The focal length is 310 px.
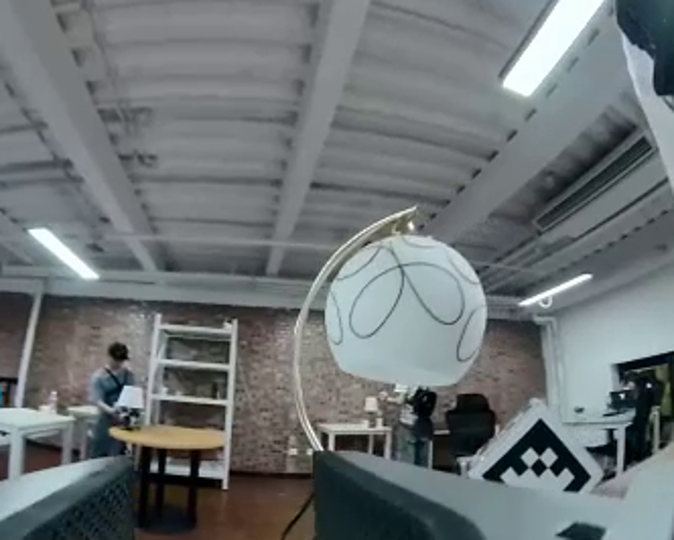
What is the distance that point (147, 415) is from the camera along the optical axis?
9.571ft

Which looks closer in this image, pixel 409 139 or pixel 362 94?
pixel 362 94

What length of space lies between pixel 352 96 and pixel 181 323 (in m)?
3.70

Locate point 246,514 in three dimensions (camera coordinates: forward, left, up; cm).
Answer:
(230.4, 68.8, -231.7)

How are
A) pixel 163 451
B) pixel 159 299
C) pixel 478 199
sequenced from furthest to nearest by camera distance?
pixel 159 299 → pixel 478 199 → pixel 163 451

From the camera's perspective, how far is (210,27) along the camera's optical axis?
1.47 m

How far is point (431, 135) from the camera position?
8.459ft

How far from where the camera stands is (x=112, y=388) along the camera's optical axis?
215.0 cm

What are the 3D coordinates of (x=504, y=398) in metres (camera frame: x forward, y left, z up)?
(5.477, -3.194, -2.225)

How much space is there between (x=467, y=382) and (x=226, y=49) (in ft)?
18.74

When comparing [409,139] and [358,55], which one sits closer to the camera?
[358,55]

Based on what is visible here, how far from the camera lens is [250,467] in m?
3.67

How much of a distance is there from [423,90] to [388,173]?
922 mm

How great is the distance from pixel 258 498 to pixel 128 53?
4203 mm

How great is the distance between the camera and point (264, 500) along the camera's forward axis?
2770 mm

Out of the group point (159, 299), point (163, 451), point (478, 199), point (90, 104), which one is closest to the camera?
point (90, 104)

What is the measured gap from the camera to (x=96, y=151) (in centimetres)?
176.3

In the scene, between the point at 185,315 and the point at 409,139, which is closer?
the point at 409,139

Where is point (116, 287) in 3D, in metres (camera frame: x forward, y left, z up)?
(3.901, 3.341, -0.209)

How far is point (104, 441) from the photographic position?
2.01 m

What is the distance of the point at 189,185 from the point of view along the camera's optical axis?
2752 mm

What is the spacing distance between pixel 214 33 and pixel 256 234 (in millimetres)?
2500

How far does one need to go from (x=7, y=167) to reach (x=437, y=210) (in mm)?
4602
